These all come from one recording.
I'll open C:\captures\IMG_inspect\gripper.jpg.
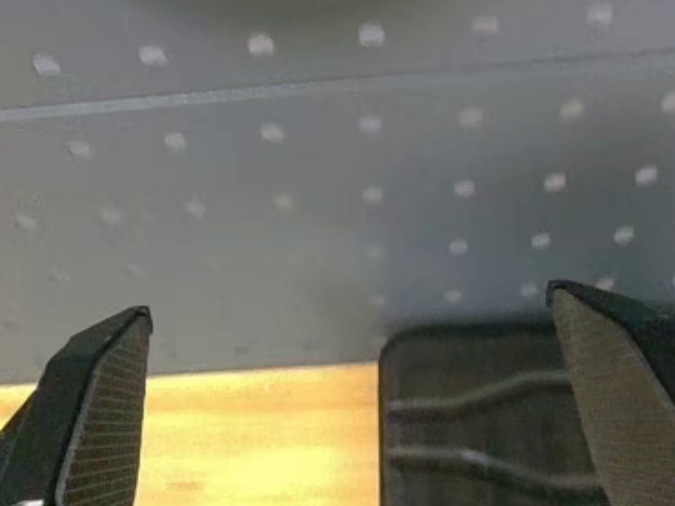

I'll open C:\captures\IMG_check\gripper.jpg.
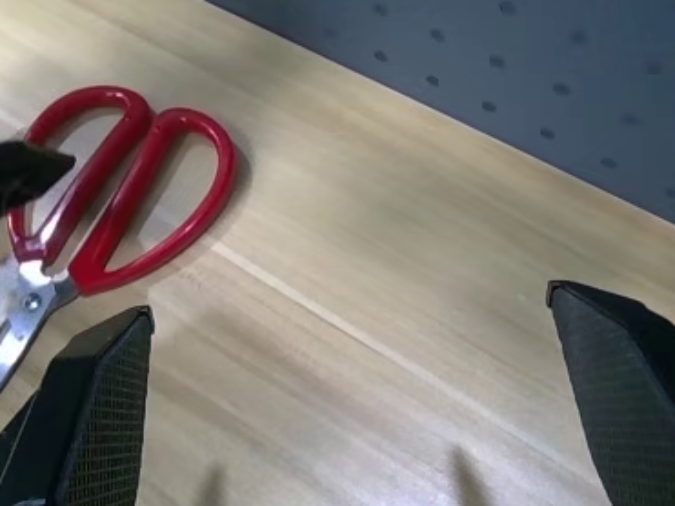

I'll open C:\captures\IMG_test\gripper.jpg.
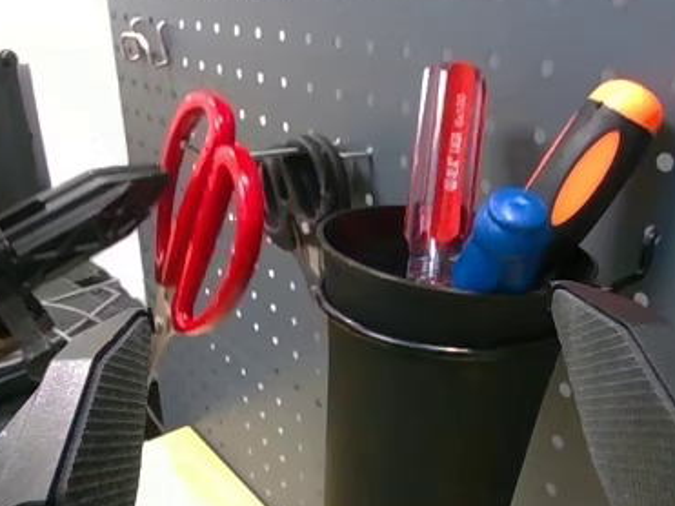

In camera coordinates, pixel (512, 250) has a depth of 16.9 cm.
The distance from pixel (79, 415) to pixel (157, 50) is 43.5 cm.
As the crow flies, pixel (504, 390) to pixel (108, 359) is 12.4 cm.
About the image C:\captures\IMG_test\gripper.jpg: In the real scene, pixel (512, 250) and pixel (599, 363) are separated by 6.1 cm, point to point.
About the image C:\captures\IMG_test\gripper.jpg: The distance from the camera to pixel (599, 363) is 11.1 cm.
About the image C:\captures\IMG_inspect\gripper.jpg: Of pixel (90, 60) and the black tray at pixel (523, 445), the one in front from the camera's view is pixel (90, 60).
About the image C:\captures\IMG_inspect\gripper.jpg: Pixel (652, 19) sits 22.4 cm from the camera.
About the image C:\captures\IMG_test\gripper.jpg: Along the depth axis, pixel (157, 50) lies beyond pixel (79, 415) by 39.5 cm.
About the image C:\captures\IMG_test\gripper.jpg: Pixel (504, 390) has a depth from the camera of 19.6 cm.
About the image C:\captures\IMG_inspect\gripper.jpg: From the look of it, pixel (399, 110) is 24.2 cm from the camera.
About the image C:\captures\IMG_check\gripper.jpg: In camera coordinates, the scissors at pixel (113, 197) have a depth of 28.5 cm.
